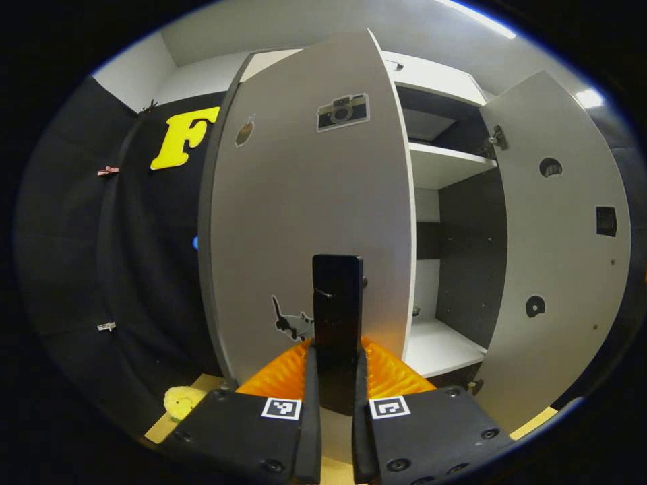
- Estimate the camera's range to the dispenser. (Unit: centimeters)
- can't see any dispenser
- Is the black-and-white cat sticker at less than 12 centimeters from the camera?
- no
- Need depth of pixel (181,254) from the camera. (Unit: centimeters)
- approx. 62.5 centimeters
